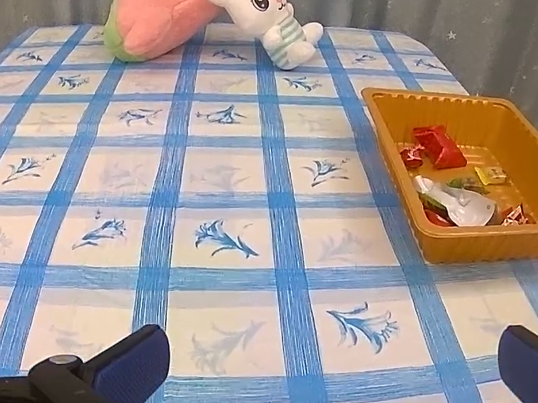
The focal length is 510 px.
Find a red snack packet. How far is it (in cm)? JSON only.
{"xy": [440, 146], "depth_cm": 60.2}
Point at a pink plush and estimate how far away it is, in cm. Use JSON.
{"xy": [158, 13], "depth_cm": 67.6}
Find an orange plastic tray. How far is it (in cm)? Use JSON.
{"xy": [492, 134], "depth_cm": 65.8}
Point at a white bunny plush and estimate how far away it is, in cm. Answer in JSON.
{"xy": [259, 9], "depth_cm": 69.5}
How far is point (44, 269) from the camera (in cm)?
39.8
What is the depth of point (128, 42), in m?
0.655
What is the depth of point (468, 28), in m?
1.059
